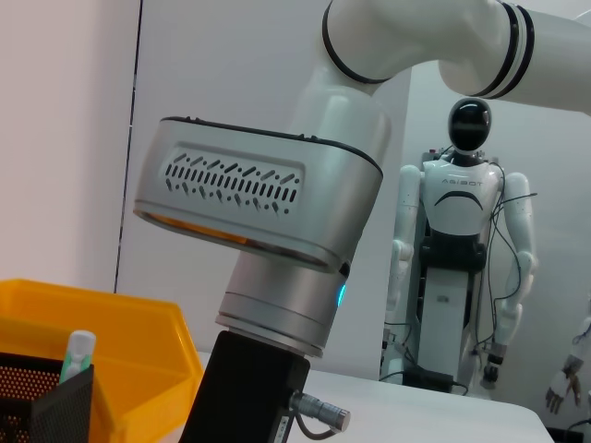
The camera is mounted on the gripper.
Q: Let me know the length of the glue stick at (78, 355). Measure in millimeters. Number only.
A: 27
